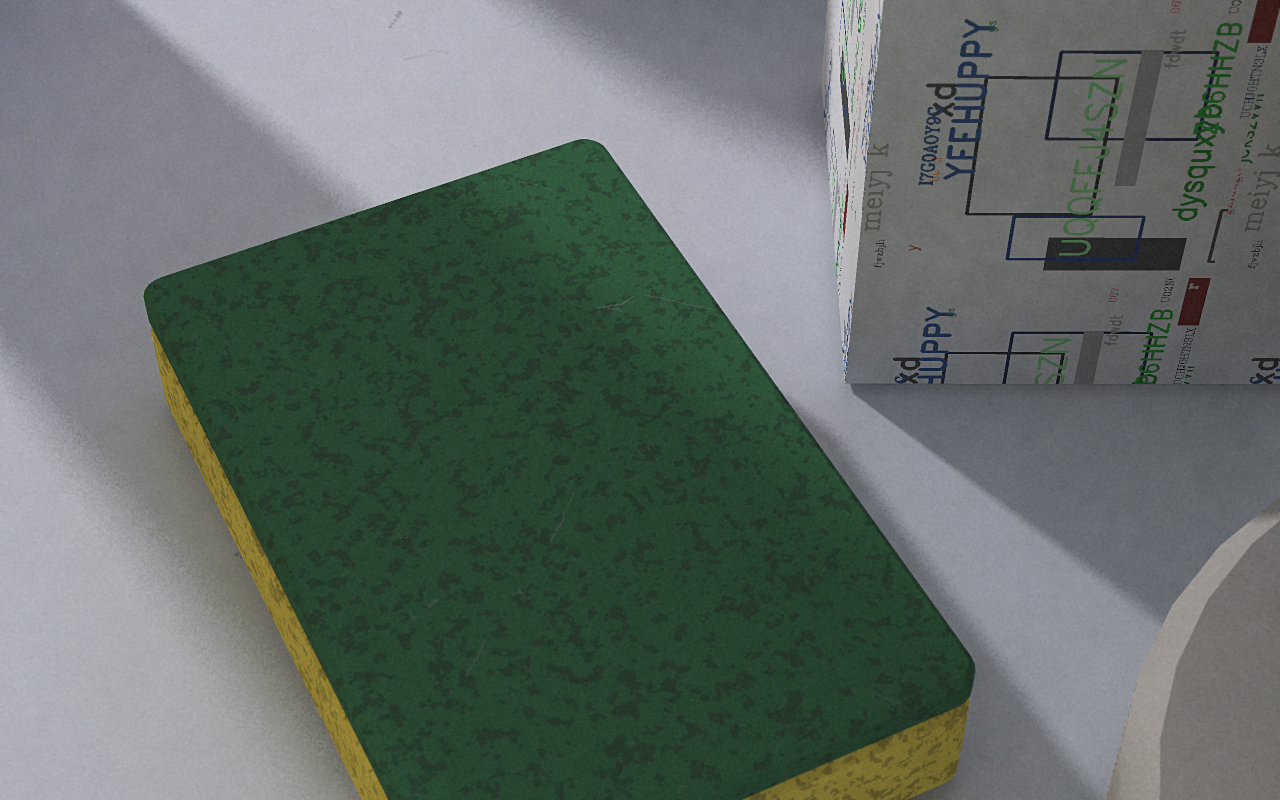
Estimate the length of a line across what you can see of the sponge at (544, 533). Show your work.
Actual size ≈ 7.6 cm
Edge pixels: (292, 658), (794, 411)
Size in pixels = sqrt((794 - 292)^2 + (658 - 411)^2) = 559 px
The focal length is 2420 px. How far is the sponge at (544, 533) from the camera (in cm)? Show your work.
Depth = focal length * actual size / size in pixels = 2420 * 7.6 / 559 = 32.9 cm
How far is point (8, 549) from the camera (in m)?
0.348
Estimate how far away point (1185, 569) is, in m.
0.346
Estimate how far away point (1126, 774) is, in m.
0.286
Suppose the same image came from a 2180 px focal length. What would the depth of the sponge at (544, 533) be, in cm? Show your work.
Depth = focal length * actual size / size in pixels = 2180 * 7.6 / 559 = 29.6 cm
